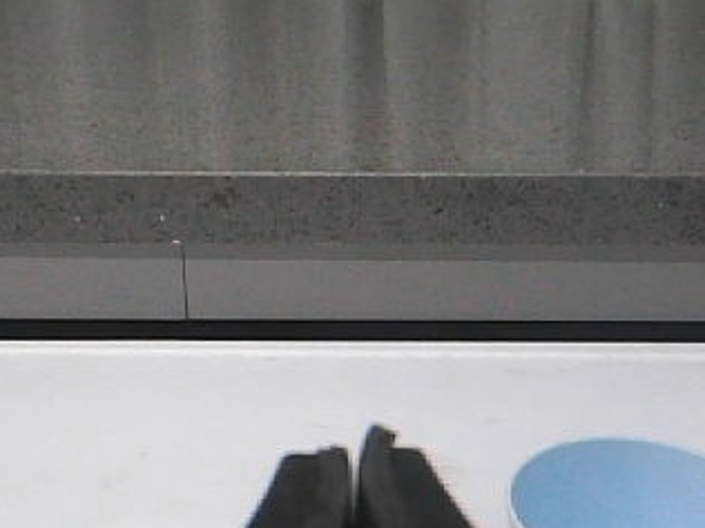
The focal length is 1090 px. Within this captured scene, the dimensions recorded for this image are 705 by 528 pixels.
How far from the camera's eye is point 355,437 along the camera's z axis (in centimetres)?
50.1

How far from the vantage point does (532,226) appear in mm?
561

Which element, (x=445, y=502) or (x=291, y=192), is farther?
(x=291, y=192)

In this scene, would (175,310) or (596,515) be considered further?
(175,310)

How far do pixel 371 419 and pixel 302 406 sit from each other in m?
0.035

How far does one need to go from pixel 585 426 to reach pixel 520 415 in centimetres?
3.1

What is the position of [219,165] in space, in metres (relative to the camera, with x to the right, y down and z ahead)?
(-0.069, -0.051, 0.566)

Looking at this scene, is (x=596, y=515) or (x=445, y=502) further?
(x=596, y=515)

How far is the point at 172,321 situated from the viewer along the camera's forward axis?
603 mm

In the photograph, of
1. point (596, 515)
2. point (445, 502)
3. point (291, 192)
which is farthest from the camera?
point (291, 192)

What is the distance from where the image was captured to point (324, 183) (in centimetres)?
55.6

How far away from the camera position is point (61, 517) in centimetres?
44.3

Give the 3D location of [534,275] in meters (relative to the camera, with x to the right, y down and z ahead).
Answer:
(0.097, 0.006, 0.585)

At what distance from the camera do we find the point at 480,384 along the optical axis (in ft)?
1.801

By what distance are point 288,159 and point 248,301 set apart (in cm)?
8.1

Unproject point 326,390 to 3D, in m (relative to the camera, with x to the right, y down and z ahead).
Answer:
(-0.013, 0.063, 0.541)

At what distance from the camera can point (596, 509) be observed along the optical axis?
359mm

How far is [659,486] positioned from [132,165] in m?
0.325

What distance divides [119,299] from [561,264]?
9.41 inches

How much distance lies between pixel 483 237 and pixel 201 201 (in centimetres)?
14.6

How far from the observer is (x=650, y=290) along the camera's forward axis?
58.9 cm

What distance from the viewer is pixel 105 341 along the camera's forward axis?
59.2 centimetres

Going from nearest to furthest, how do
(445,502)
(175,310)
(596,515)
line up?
(445,502) → (596,515) → (175,310)
